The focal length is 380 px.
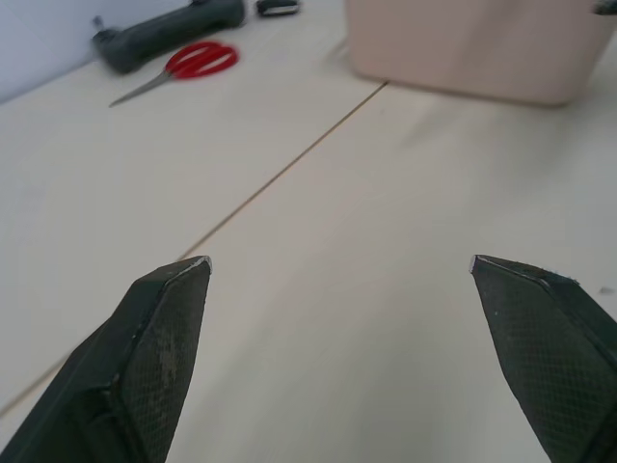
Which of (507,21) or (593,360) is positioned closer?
(593,360)

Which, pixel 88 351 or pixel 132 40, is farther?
pixel 132 40

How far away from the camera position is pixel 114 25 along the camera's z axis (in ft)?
1.841

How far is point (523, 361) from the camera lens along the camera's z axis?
7.9 centimetres

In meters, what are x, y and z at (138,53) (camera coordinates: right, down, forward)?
(-0.219, -0.226, 0.486)

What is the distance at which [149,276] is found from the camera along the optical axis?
77mm

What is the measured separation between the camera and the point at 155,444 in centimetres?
6.4

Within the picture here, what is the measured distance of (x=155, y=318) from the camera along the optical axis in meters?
0.066

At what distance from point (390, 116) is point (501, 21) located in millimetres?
114

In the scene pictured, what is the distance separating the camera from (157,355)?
6.5 centimetres

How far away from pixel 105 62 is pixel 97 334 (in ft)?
1.763

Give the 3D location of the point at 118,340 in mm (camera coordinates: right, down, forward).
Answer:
(-30, 18, 60)

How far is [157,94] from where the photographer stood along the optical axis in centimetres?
47.4

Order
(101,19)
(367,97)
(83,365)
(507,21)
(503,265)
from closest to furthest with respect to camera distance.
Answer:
1. (83,365)
2. (503,265)
3. (507,21)
4. (367,97)
5. (101,19)

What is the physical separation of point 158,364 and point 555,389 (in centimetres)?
7.1

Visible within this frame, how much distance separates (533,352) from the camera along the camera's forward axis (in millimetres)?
75

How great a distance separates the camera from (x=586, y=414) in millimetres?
60

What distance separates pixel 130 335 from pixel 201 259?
36mm

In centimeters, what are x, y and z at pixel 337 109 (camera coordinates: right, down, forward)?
(3.0, -12.0, 38.4)

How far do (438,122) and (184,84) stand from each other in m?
0.319

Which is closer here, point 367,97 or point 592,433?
point 592,433

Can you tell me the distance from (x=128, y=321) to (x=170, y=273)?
17 millimetres

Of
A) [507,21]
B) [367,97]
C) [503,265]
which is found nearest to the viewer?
[503,265]
